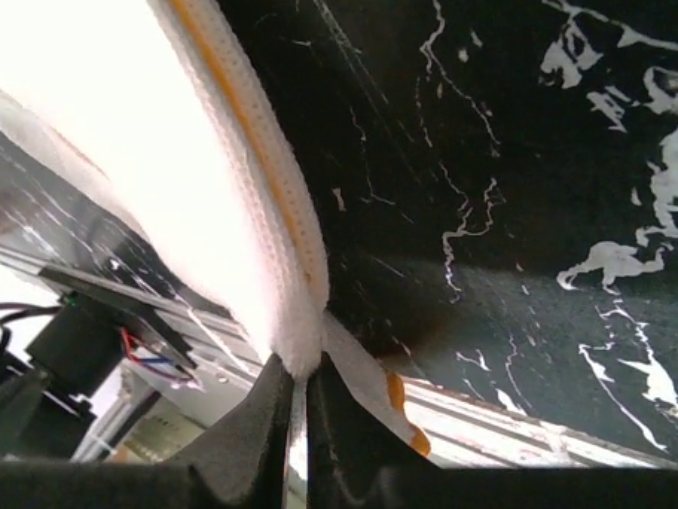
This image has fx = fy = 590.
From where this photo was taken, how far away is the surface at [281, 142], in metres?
approximately 0.113 metres

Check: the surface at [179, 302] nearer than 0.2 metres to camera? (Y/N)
N

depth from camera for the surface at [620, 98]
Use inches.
approximately 3.2 inches

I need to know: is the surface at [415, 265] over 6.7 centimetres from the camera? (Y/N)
Y

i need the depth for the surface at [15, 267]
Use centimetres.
approximately 63.4 centimetres

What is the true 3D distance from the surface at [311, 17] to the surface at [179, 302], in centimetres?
approximately 24.5 centimetres

